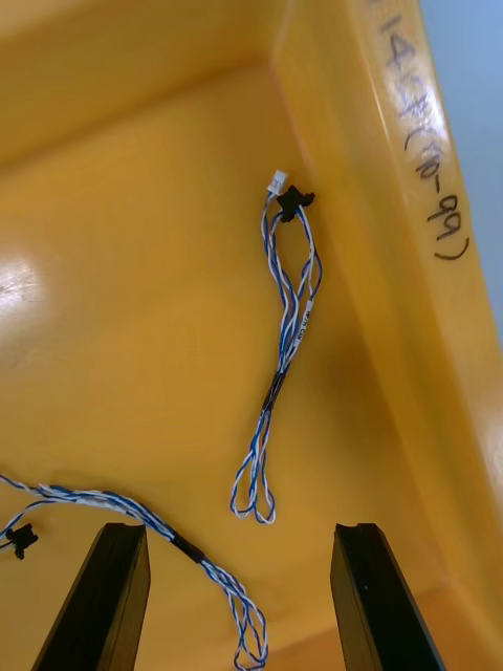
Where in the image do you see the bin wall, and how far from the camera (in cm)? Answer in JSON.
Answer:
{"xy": [367, 188], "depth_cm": 12.6}

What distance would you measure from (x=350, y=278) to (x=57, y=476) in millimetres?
157

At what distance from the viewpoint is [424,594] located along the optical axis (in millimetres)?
217

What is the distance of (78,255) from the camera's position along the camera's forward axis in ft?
0.543

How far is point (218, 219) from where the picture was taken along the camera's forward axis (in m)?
0.166

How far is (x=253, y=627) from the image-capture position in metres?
0.207

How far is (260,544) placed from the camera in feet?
0.665

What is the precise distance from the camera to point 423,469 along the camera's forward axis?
19.1cm

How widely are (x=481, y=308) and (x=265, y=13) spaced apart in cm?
11.3

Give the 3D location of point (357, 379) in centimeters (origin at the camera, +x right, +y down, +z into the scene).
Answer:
(5.2, 2.0, 18.7)

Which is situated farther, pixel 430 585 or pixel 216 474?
pixel 430 585

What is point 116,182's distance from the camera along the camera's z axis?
0.161 meters

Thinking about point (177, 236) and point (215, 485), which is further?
point (215, 485)

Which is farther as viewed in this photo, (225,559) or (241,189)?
(225,559)

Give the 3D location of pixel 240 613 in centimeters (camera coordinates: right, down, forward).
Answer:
(-0.1, 14.4, 21.1)

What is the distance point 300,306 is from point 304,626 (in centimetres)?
17.2

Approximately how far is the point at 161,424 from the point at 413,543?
0.143 m

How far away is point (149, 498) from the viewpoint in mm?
192
